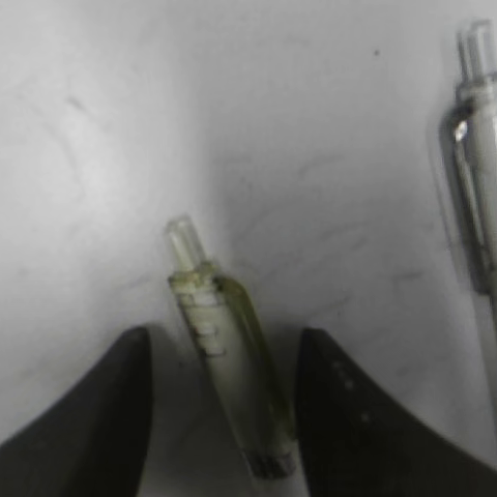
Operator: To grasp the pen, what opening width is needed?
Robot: 15 millimetres.
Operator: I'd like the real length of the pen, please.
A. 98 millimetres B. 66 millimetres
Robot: B
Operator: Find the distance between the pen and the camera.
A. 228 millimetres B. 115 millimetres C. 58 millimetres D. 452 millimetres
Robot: B
